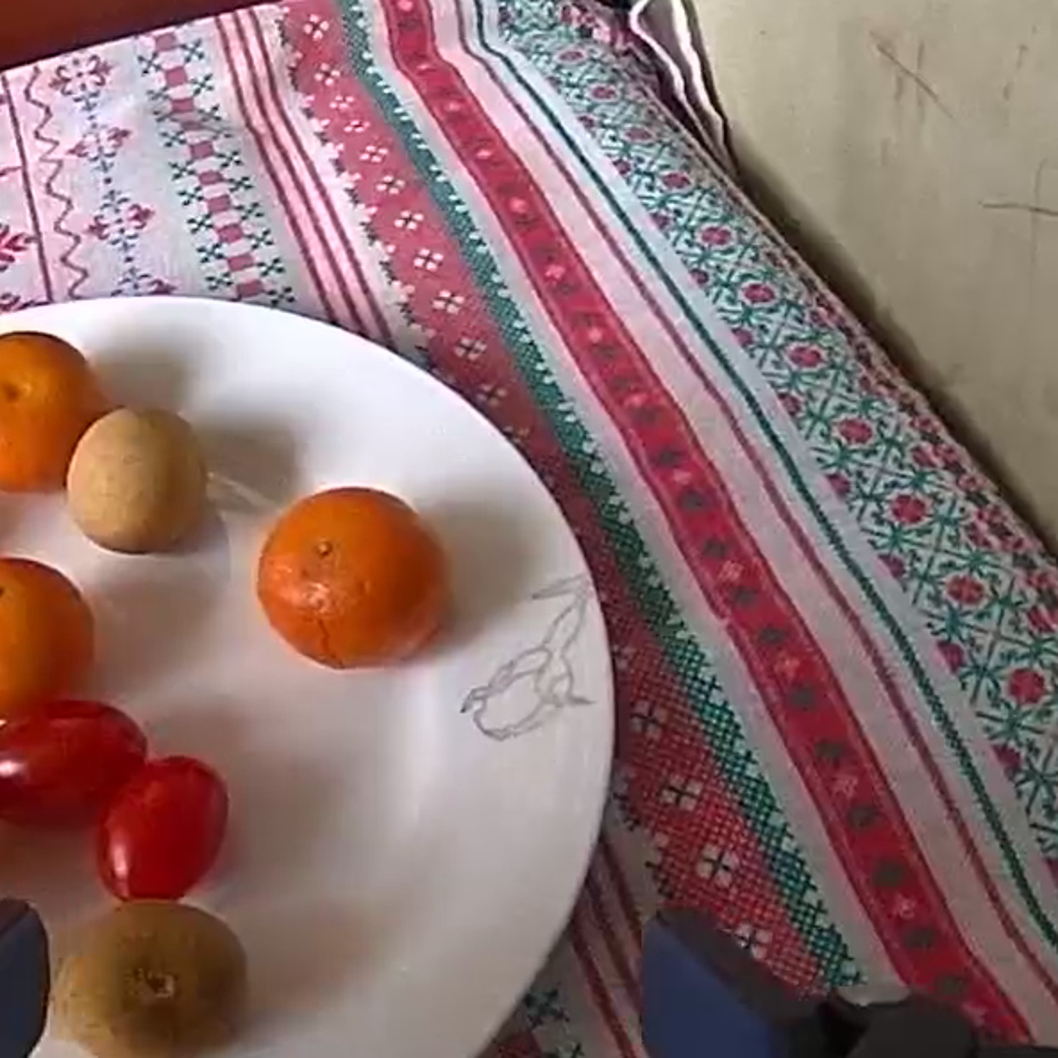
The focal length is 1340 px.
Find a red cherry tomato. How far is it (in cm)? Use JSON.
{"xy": [161, 830], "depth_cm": 21.2}
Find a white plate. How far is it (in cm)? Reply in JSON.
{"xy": [410, 821], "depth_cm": 22.2}
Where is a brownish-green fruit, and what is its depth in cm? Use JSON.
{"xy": [152, 982], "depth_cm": 18.6}
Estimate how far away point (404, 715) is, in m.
0.23
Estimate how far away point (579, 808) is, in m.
0.21
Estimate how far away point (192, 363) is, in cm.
28.2
